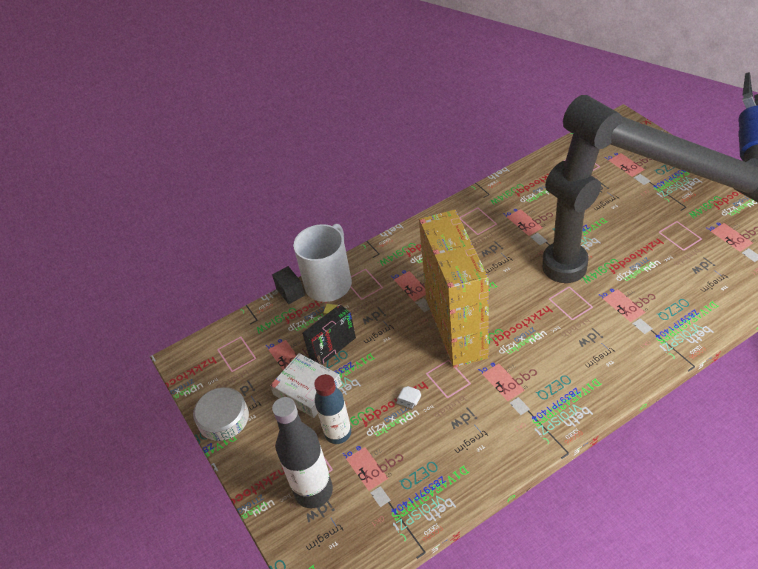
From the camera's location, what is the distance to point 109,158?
10.345 ft

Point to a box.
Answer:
(455, 287)

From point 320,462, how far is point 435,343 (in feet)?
1.106

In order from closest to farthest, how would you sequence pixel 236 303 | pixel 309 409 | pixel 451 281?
pixel 451 281
pixel 309 409
pixel 236 303

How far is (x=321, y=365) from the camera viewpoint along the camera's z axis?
1317 mm

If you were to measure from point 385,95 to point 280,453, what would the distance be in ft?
7.826

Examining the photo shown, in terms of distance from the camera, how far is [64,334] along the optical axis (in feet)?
8.385

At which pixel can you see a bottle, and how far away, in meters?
(301, 456), 1.074 meters

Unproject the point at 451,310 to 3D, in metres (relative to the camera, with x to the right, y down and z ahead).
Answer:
(0.111, 0.040, 1.210)

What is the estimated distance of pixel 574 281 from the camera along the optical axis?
1410 millimetres

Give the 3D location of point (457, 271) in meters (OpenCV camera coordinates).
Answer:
(0.119, -0.020, 1.189)

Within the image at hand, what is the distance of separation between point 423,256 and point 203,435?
0.463 meters

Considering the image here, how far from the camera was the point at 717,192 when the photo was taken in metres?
1.529

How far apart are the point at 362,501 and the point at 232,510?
39.78 inches

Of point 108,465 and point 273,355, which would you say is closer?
point 273,355

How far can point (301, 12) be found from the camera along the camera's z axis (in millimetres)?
3759

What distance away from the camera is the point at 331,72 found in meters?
3.395

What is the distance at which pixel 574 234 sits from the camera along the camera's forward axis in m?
1.345

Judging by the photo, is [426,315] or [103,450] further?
[103,450]
